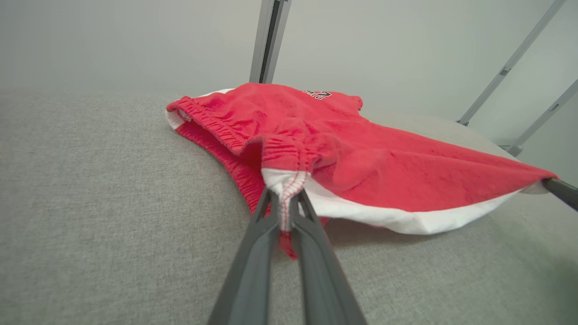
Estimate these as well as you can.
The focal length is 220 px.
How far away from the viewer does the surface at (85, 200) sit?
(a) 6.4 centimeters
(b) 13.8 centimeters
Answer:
b
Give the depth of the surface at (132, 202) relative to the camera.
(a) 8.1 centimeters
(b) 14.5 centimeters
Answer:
b
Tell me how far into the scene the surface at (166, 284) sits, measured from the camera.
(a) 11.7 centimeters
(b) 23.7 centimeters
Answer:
a
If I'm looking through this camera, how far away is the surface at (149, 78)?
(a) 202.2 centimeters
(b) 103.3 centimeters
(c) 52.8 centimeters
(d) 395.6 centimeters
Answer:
c
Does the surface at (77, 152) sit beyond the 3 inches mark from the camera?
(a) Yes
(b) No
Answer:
a
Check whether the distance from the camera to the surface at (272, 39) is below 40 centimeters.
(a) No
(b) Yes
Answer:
a
